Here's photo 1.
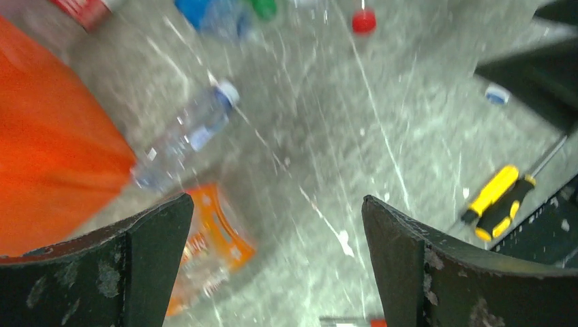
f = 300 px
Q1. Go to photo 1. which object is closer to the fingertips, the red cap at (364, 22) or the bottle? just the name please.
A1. the bottle

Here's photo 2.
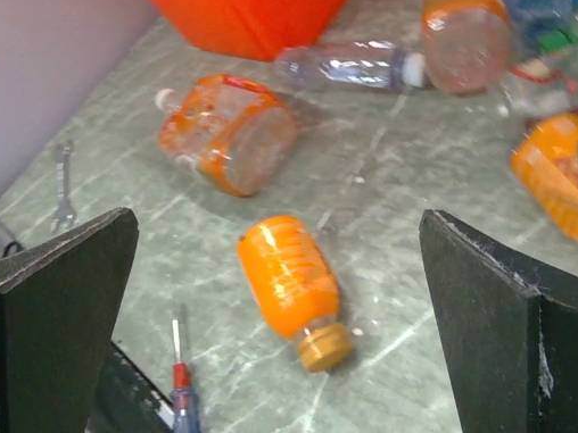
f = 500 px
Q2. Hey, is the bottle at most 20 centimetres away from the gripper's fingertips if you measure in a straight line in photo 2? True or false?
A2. false

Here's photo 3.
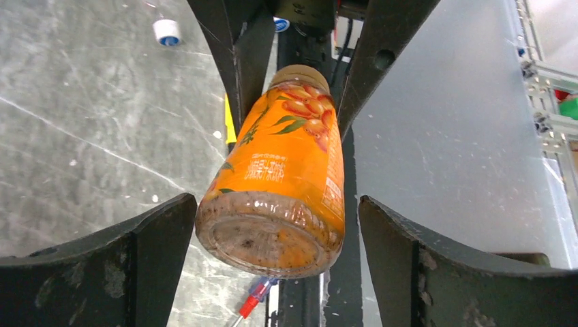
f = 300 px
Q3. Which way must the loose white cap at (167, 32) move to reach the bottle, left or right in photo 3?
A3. right

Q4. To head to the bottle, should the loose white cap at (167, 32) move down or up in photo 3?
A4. down

